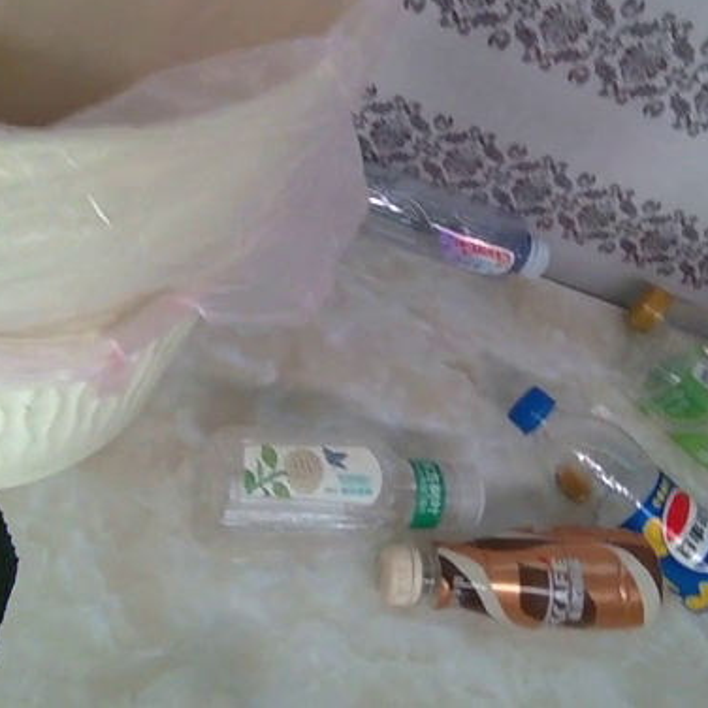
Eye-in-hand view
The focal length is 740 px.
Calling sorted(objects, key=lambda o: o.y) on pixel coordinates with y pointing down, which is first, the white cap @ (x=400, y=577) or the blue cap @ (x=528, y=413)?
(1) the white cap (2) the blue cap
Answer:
2
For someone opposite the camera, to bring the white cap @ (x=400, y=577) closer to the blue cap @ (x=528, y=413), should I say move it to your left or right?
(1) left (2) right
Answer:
1
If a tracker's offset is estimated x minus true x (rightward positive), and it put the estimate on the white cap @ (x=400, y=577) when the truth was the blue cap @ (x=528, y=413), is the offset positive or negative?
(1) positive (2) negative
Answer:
2
